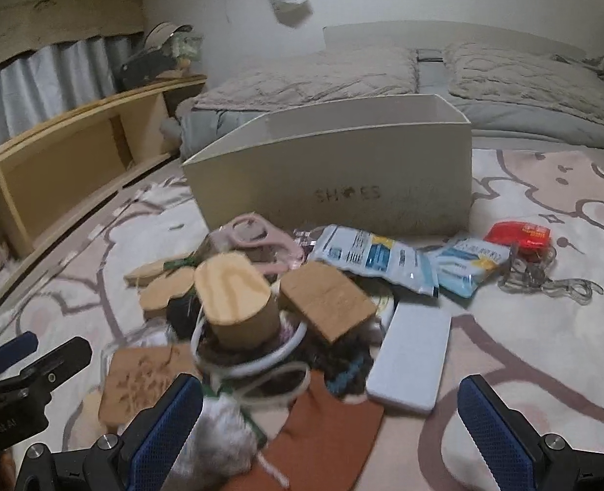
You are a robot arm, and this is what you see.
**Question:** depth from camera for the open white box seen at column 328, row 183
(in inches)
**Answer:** around 11.5 in

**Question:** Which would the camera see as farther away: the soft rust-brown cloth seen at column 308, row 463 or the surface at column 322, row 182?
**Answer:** the surface at column 322, row 182

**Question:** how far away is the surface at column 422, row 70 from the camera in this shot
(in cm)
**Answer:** around 89.2 cm

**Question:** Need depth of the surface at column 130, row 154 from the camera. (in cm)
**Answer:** around 112.8 cm

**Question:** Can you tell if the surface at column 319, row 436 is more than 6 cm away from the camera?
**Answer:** yep

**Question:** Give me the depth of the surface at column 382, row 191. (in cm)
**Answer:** around 28.1 cm

